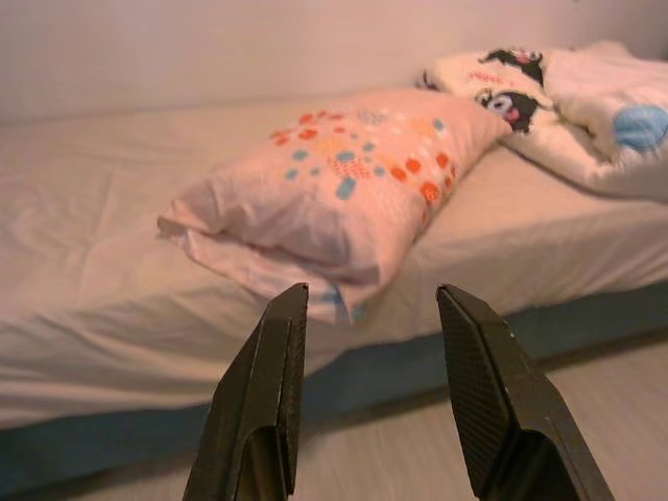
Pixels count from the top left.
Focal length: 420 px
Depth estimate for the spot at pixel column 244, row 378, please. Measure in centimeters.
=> About 7.6 centimeters.
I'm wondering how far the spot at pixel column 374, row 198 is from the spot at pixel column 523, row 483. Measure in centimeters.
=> About 53.8 centimeters.
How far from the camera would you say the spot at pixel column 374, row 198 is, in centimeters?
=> About 59.8 centimeters.
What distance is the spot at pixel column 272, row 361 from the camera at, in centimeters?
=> About 7.8 centimeters.
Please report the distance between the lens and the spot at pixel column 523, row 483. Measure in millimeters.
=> About 71 millimeters.
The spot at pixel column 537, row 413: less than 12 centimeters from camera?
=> Yes.
